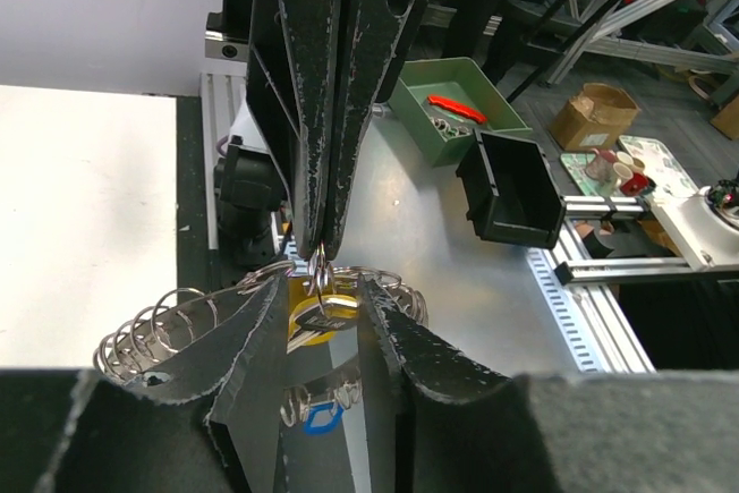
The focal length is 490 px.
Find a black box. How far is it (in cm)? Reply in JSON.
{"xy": [512, 188], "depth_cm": 79.3}
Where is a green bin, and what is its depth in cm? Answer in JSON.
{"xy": [410, 96], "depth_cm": 80.9}
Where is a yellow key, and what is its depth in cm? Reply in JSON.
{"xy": [306, 309], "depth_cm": 16.5}
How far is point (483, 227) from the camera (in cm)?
70.3
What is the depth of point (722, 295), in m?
0.884
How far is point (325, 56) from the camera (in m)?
0.144
